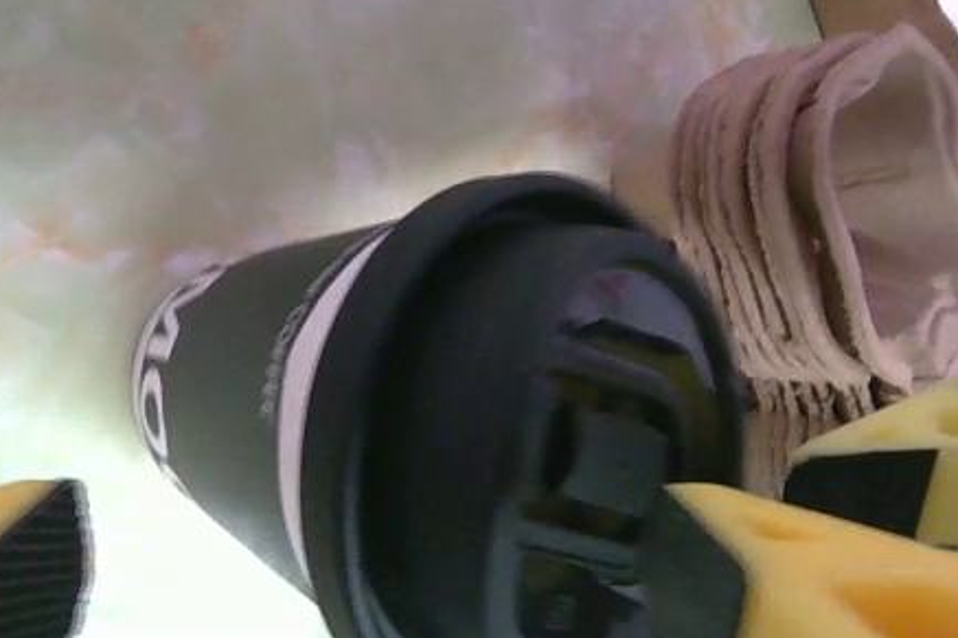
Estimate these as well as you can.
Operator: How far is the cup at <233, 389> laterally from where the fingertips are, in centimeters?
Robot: Left 2.3cm.
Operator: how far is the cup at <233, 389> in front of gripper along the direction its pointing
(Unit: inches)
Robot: 1.9in.
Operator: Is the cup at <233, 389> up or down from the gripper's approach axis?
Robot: Down.
